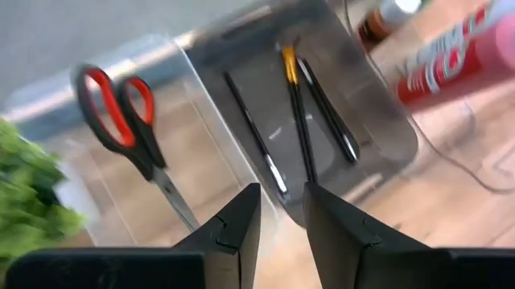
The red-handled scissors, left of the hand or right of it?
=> left
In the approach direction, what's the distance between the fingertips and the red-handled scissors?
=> ~104 mm
